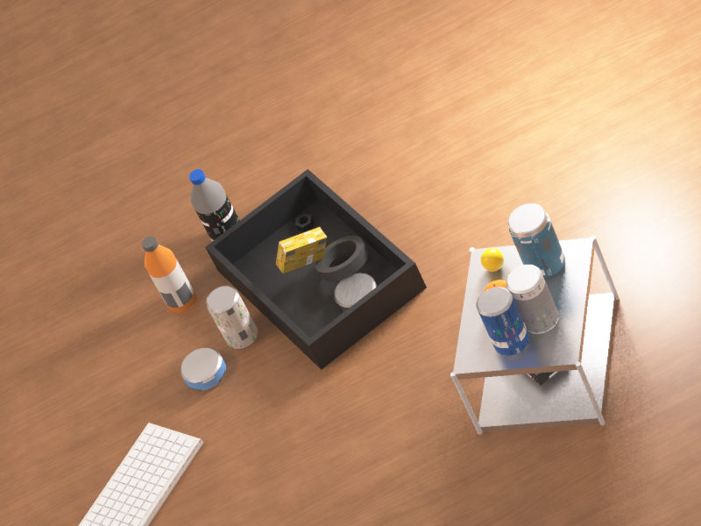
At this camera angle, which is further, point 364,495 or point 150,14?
point 150,14

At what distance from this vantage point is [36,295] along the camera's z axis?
583.5 cm

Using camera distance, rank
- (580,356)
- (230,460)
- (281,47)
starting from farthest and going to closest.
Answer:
(281,47)
(230,460)
(580,356)

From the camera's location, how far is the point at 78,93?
6.196 meters

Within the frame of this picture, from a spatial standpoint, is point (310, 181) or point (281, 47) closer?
point (310, 181)

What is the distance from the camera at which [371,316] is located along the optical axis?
5463 mm

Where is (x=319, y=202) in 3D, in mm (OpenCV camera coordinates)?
(-62, -122, 5747)

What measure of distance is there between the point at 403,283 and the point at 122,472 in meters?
0.641

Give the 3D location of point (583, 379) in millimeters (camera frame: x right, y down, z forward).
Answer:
(410, 205, 5062)

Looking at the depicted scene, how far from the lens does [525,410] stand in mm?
5217

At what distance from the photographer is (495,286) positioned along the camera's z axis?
5141mm

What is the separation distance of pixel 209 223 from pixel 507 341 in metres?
0.862

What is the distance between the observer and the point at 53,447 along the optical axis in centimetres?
554.9

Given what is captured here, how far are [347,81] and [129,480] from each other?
3.407 feet

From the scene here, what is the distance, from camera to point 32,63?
6309 millimetres

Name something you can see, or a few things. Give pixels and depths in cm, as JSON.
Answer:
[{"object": "nut", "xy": [302, 220], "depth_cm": 571.8}, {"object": "can", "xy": [231, 317], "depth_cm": 548.9}]

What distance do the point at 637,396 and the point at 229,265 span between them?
901mm

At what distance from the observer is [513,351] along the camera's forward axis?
16.675 feet
